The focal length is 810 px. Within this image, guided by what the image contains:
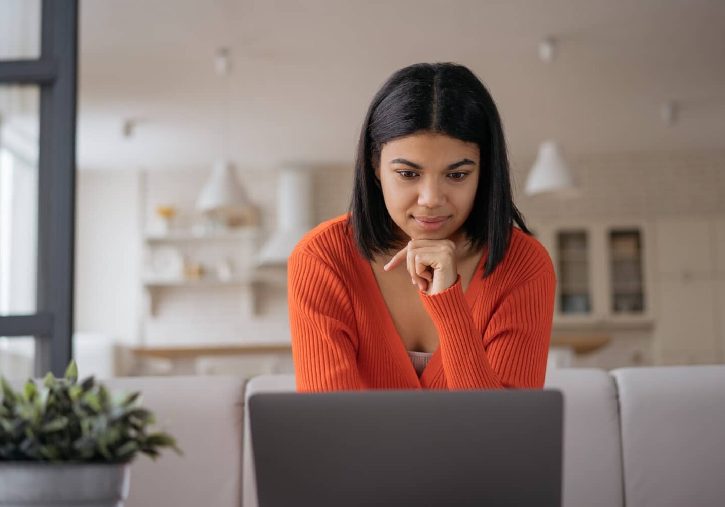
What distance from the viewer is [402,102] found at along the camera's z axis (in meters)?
1.53

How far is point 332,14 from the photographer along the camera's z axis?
4.68 meters

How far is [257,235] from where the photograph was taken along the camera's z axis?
7.97 m

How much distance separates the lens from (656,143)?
7.69 meters

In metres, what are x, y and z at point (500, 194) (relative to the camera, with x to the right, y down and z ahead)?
(0.27, -0.12, 1.60)

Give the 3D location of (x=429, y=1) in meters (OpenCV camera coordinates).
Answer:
(0.37, -1.40, 4.51)

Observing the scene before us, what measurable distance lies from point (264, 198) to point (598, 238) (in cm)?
329

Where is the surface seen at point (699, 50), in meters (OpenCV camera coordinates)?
(2.19, -1.32, 5.29)

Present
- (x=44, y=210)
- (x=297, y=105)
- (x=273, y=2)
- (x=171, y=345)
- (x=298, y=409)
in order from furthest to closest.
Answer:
(x=171, y=345) → (x=297, y=105) → (x=273, y=2) → (x=44, y=210) → (x=298, y=409)

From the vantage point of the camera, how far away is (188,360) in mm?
6156

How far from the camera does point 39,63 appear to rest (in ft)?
7.73

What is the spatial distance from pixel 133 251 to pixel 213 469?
6731 millimetres

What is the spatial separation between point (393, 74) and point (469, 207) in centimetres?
31

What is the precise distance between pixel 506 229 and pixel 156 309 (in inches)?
272

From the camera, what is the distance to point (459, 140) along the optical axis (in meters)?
1.49

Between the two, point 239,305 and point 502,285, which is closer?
point 502,285

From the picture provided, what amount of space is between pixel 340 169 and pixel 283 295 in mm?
1396

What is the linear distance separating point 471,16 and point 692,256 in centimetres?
417

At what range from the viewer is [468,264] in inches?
67.7

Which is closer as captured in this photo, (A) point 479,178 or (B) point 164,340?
(A) point 479,178

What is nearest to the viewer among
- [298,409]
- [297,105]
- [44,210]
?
[298,409]

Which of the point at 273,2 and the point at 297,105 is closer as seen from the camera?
the point at 273,2

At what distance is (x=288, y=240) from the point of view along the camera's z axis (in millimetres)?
7234
